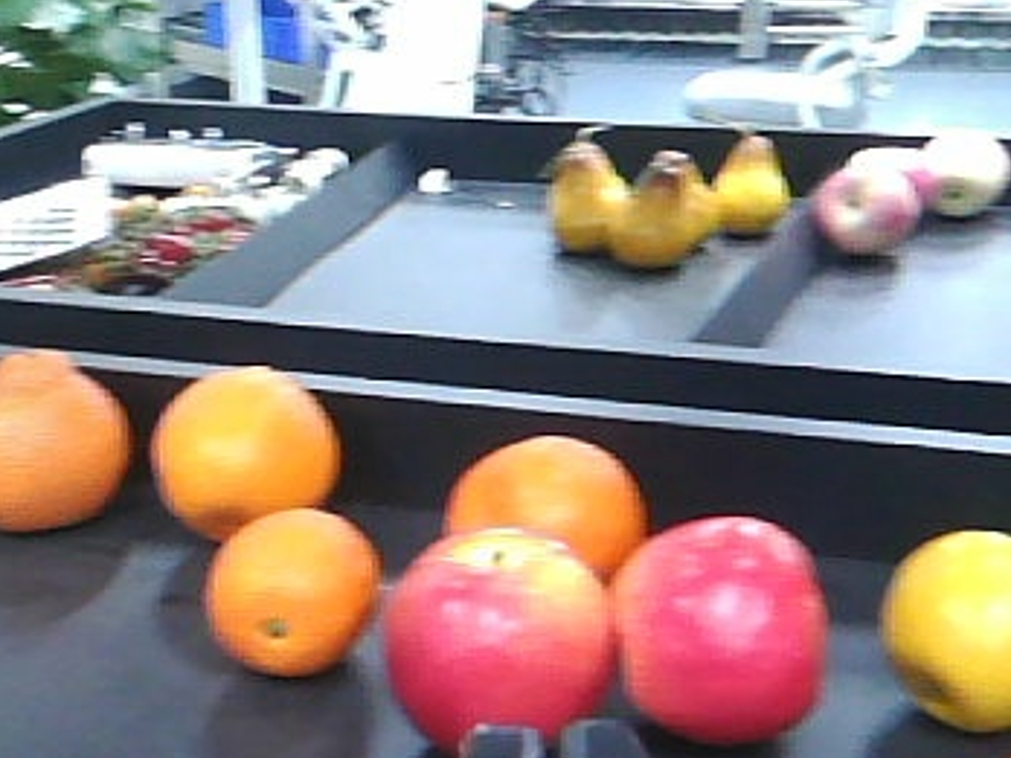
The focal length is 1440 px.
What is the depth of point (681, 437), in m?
0.763
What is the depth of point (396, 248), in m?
1.319
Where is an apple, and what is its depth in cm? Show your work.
Pixel: (498, 614)
Opposite edges: (388, 650), (612, 622)
Apparent size = sqrt((612 - 388)**2 + (650 - 622)**2) = 226 px
Real size ~ 9.0 cm
Depth = focal length * real size / apparent size = 1440 * 9.0 / 226 = 57.3 cm
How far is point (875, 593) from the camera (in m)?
0.732
